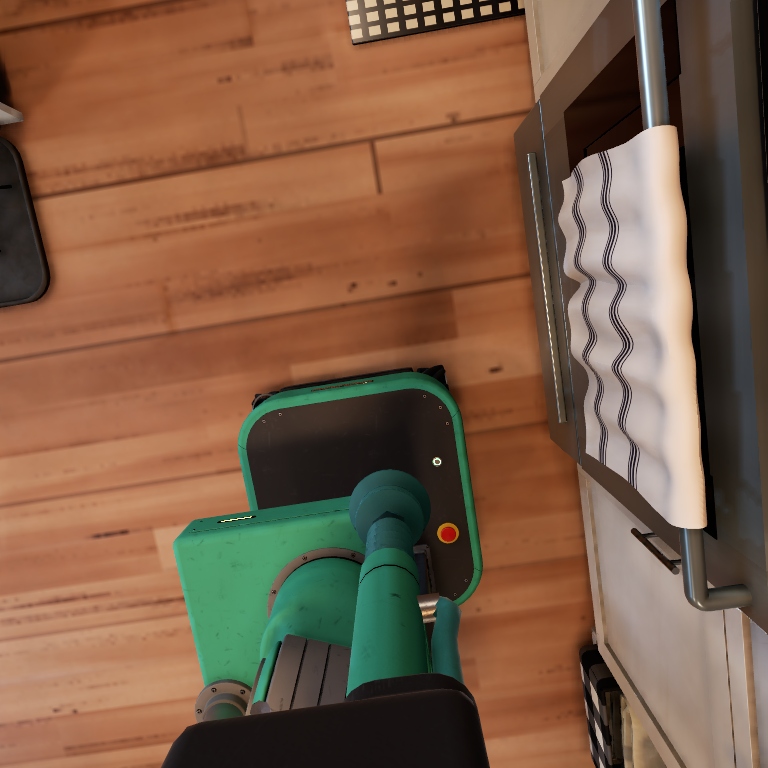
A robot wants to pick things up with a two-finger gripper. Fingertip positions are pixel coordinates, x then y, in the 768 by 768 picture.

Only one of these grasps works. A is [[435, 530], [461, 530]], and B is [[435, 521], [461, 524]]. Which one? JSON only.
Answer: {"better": "A", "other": "slips"}

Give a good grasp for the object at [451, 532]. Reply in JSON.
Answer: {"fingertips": [[436, 536], [460, 530]]}

